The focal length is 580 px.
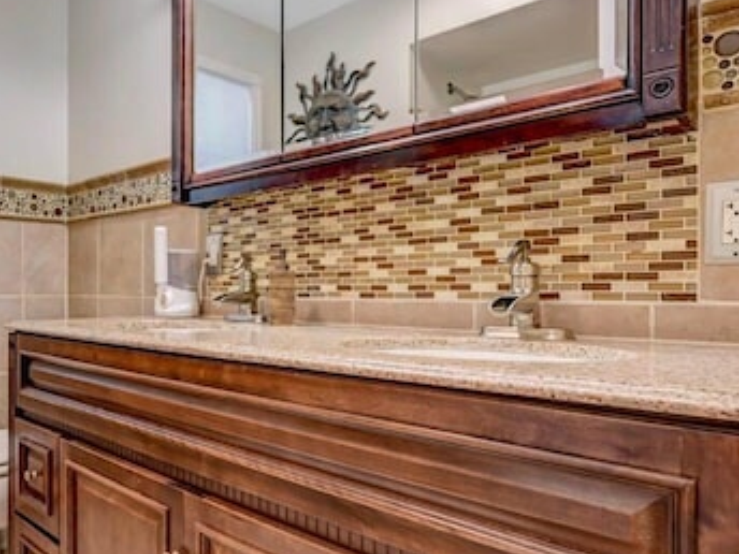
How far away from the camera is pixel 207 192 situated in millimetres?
1635

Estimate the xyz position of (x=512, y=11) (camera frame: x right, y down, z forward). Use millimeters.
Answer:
(253, -499, 1174)

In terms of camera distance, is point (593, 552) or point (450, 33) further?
point (450, 33)

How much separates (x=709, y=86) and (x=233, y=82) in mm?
1112

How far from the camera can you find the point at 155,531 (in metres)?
0.97

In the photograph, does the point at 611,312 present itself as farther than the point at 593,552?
Yes

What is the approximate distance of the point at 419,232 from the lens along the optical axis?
4.37 feet

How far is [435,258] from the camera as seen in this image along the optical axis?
131 cm

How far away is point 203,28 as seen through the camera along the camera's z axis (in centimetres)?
168

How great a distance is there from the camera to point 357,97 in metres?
1.38

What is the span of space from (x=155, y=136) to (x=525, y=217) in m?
1.31

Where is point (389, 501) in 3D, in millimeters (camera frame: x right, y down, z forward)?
(18, 268, 706)

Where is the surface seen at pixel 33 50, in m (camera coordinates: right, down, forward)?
(-1.38, -0.94, 2.18)

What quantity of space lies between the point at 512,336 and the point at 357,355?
0.42 meters

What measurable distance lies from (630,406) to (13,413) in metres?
1.40

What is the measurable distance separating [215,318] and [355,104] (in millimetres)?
751

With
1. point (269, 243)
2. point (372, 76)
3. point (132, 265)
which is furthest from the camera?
point (132, 265)

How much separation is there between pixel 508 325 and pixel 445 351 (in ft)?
0.60

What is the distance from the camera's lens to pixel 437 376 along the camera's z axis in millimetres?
665

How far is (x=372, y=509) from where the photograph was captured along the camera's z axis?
72 cm

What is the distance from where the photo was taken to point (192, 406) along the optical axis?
2.99 feet

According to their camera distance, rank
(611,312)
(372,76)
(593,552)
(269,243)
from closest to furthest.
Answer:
(593,552)
(611,312)
(372,76)
(269,243)

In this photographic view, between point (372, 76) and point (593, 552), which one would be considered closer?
point (593, 552)
